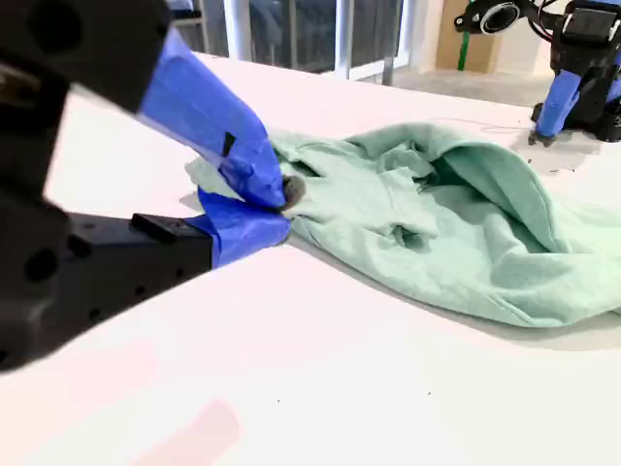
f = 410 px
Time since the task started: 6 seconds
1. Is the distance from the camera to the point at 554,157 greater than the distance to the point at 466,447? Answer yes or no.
yes
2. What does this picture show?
A robot gripper with blue-wrapped fingers is at the edge of a rumpled mint-green cloth on a white table, with part of another robot arm visible in the background.
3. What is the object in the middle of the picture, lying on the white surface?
It is a crumpled piece of pale green fabric that looks like a garment.
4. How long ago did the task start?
6 seconds ago
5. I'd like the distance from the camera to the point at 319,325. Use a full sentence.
The camera is separated from the point at 319,325 by 5.9 inches.
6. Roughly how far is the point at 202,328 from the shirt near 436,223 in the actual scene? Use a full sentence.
In the real scene, the point at 202,328 and the shirt near 436,223 are separated by 4.6 inches, point to point.
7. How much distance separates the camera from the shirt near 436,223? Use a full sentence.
The estimated depth of the shirt near 436,223 from the camera is 8.0 inches.
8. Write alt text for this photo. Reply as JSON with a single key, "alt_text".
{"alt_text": "A black gripper with blue-covered fingertips at a crumpled pale green cloth on a white table."}
